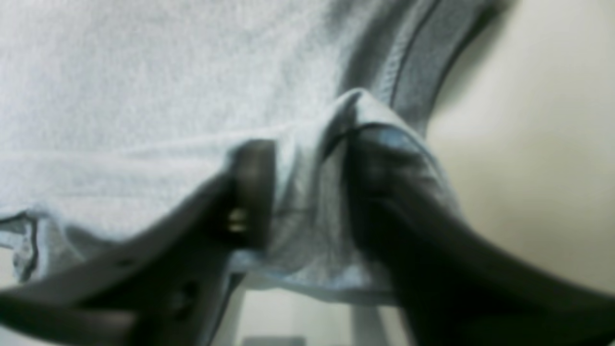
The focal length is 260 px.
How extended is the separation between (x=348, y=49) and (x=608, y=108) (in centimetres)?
12.0

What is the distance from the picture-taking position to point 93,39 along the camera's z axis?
16.2cm

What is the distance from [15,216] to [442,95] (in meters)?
0.249

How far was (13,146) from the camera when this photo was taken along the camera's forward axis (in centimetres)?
16.6

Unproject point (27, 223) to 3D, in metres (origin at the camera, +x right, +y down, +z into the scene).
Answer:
(-0.168, 0.030, 0.155)

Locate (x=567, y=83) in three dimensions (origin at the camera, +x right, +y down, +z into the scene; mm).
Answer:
(119, -41, 119)

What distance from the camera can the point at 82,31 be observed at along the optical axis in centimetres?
16.4

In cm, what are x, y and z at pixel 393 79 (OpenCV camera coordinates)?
(3.9, -4.3, 12.0)

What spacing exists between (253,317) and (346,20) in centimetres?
16.0

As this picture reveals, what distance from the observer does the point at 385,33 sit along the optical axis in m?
0.121

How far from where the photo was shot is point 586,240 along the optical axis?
11.6 centimetres

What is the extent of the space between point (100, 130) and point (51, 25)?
0.272 feet

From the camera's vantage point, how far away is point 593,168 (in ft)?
0.381

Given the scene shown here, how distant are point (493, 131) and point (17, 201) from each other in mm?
266

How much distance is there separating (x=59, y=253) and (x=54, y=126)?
0.079 meters

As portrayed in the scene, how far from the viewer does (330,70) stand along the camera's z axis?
125 millimetres

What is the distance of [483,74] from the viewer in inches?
4.94

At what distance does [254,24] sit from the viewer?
0.142 m
